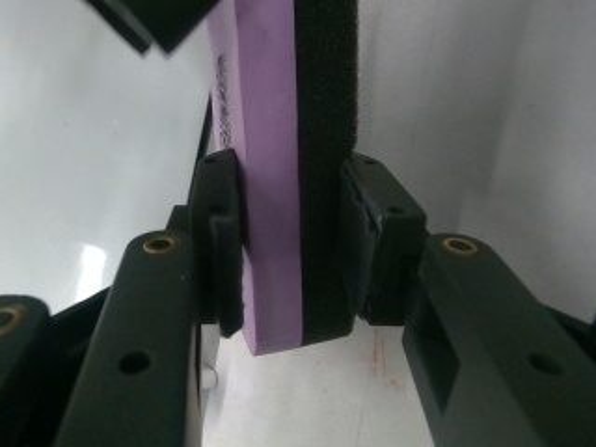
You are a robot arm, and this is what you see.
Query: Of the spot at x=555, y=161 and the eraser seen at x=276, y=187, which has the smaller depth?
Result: the eraser seen at x=276, y=187
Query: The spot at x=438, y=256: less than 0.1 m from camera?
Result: yes
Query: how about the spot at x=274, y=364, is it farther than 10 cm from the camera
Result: yes
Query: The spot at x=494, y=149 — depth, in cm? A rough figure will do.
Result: 13 cm
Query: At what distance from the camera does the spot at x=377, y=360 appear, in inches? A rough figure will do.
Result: 6 in
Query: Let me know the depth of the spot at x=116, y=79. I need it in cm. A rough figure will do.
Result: 18 cm
